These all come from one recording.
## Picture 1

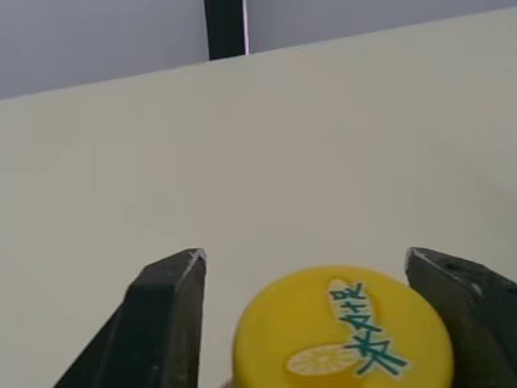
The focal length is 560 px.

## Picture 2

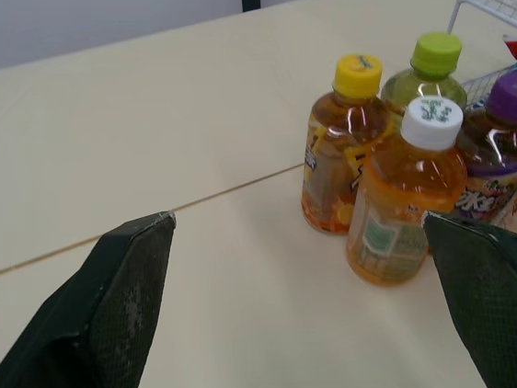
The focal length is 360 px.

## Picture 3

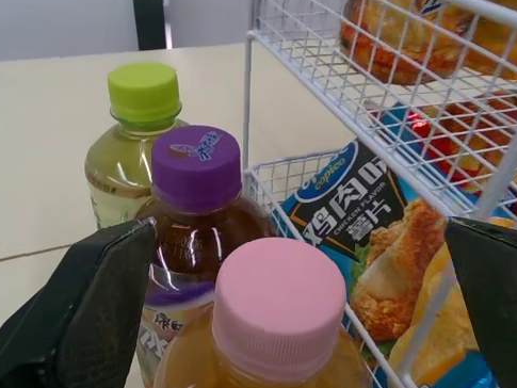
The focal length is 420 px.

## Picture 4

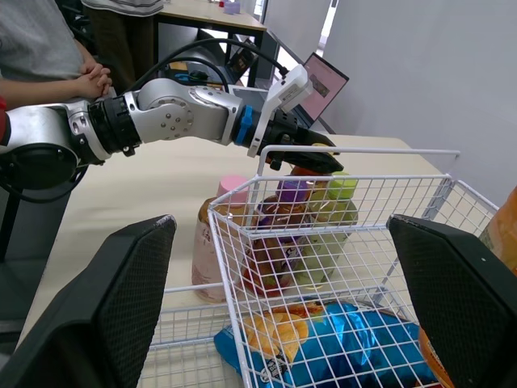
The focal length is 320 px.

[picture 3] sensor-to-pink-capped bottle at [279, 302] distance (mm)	88
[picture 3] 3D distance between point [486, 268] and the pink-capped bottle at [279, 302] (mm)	43
